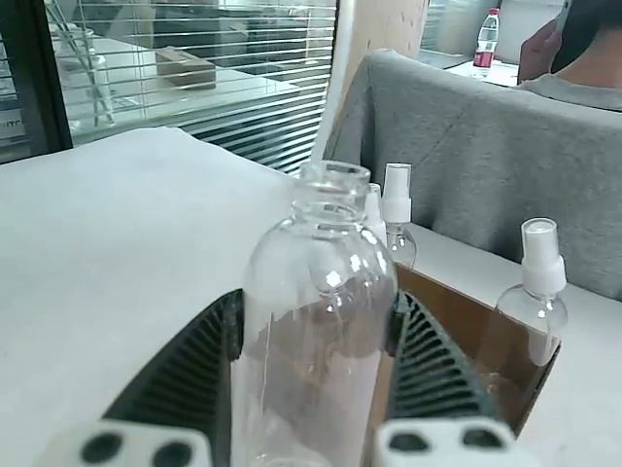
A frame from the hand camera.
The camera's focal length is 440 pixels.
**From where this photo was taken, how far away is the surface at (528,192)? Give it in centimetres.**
49.0 centimetres

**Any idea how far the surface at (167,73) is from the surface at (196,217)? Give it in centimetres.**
55.7 centimetres

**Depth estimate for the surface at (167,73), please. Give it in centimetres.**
97.1 centimetres

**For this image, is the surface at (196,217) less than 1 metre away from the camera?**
Yes

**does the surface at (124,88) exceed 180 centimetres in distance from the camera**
No

